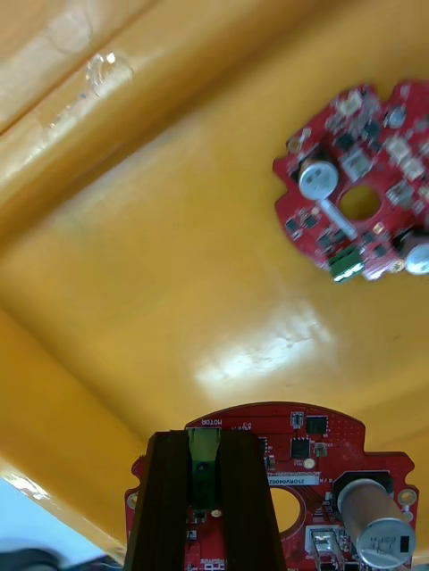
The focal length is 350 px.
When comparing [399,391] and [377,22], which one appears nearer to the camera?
[377,22]

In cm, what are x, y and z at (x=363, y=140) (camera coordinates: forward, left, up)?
(15.1, -6.8, 5.9)

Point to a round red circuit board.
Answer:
[298, 463]

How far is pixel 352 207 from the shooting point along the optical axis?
0.171 m

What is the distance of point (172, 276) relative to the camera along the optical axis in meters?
0.198

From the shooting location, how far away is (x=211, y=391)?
0.237 metres

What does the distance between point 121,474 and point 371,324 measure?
190 mm

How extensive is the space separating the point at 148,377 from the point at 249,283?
9.7 centimetres

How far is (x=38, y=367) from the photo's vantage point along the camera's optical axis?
21.9 centimetres

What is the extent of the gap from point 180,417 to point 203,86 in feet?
0.692

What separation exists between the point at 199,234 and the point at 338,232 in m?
0.070

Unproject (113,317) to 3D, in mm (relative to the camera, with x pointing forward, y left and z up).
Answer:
(213, 56, -24)

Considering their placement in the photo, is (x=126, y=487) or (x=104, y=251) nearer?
(x=104, y=251)

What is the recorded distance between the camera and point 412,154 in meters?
0.149

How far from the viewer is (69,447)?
0.212m

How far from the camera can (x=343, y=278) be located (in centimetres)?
17.5

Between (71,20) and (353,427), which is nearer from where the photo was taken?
(71,20)

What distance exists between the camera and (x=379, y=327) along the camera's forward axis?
208 millimetres
